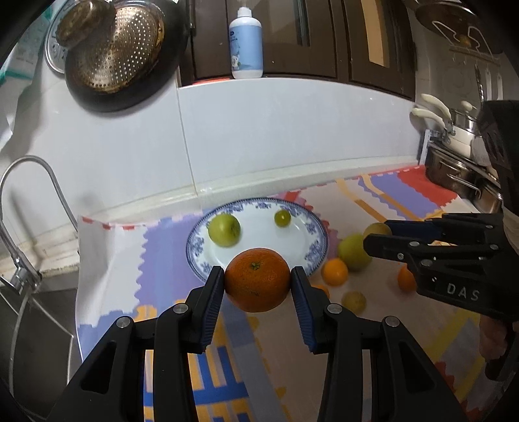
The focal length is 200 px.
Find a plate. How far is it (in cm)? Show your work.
Location: (311, 224)
Endpoints: (187, 241), (327, 234)
Apparent span = √((327 - 187)² + (241 - 234)²) = 140 px
Physical span ≈ 22.1 cm
Depth = focal length · physical span / apparent span = 200 · 22.1 / 140 = 31.6 cm
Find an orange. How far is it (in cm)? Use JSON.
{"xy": [257, 279], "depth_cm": 10.1}
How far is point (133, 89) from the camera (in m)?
0.210
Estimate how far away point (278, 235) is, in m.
0.319
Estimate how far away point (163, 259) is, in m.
0.292
